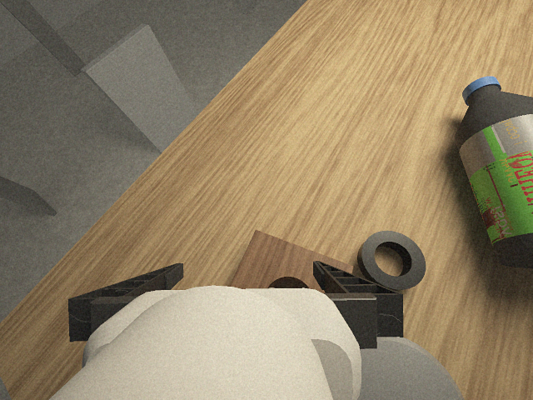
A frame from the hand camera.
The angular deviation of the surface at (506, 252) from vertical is 2 deg.
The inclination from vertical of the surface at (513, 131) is 57 deg.
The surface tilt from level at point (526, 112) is 11 deg.
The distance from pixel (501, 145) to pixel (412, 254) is 0.13 m.
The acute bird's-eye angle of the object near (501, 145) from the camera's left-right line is 83 deg.
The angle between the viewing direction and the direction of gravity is 28 deg.
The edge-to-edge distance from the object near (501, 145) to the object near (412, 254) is 0.06 m.
